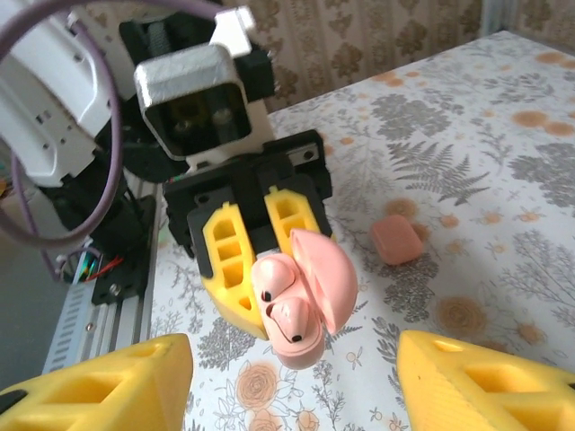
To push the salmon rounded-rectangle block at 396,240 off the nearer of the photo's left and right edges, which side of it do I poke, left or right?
left

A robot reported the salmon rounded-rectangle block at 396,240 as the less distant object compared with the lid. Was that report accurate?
no

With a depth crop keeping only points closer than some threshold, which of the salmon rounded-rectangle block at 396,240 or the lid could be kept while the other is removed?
the lid

